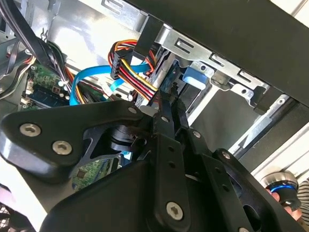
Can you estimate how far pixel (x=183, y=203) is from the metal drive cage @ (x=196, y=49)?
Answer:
9.2 cm
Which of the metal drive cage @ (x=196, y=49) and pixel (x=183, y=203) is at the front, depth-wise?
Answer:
Pixel (x=183, y=203)
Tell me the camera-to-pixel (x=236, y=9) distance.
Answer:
11.3 cm
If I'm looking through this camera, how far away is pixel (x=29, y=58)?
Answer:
27.4 cm
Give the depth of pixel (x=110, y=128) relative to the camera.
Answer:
10.7 cm
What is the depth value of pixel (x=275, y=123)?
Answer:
15.1 cm
